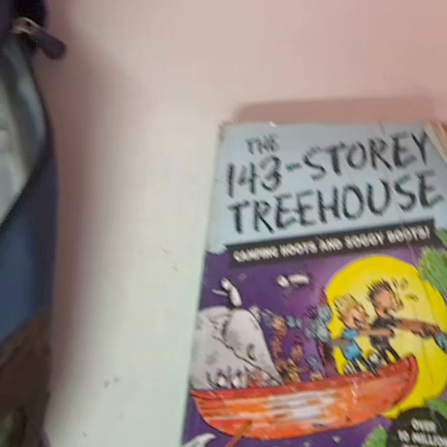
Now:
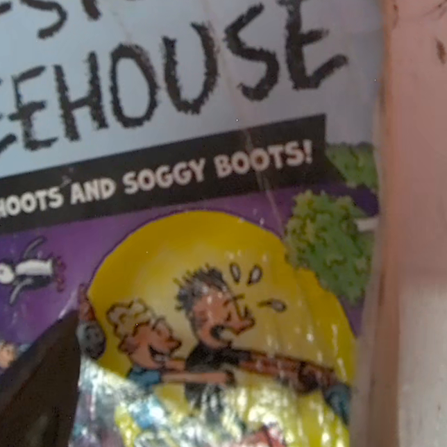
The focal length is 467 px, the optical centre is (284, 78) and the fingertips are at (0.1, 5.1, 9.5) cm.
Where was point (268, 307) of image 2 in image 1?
[410, 298]
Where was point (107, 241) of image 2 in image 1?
[335, 267]
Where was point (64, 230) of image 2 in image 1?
[314, 262]
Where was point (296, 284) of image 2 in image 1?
[422, 288]
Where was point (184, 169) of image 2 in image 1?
[374, 237]
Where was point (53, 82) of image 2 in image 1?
[316, 198]
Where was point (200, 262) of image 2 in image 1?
[379, 278]
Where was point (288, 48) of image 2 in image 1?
[419, 192]
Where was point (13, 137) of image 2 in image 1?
[294, 219]
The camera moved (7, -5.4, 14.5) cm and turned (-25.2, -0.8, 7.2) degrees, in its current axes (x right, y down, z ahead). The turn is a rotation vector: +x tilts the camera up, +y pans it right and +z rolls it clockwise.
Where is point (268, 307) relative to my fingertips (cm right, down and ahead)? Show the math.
Match in image 1: (410, 298)
Lens distortion: small
Without the rotation = (410, 298) rotated by (25.2, 0.8, -7.2) degrees = (417, 63)
Parallax in y = 63 - 307 = -244 px
Pixels from centre = 63 - 78 = -15 px
Depth = (focal length · move down - pixels from centre · move ahead) / parallax = (467 · (-5.4) - (-15) · 14.5) / (-244) = (-2521.8 - (-217.5)) / (-244) = -2304.3 / (-244) = 9.4 cm
Right of the camera ≈ -0.3 cm
Down from the camera ≈ 4.3 cm
Offset = (right, down, depth) - fingertips = (-0.3, 4.3, 9.4) - (0.1, 5.1, 9.5) = (-0.4, -0.8, -0.1) cm
Would the fingertips close on that exact spot? yes
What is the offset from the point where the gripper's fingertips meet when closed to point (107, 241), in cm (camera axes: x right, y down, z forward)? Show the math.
Match in image 1: (335, 267)
Lens distortion: small
Without the rotation = (335, 267) rotated by (25.2, 0.8, -7.2) degrees = (347, 45)
Parallax in x = 347 - 107 = 240 px
Pixels from centre = 347 - 284 = 63 px
Depth = (focal length · move right - pixels from centre · move ahead) / parallax = (467 · 7 - 63 · 14.5) / 240 = (3269 - 913.5) / 240 = 2355.5 / 240 = 9.8 cm
Right of the camera ≈ -3.7 cm
Down from the camera ≈ 3.2 cm
Offset = (right, down, depth) - fingertips = (-3.7, 3.2, 9.8) - (0.1, 5.1, 9.5) = (-3.8, -1.9, 0.3) cm
Would the fingertips close on that exact spot? maybe
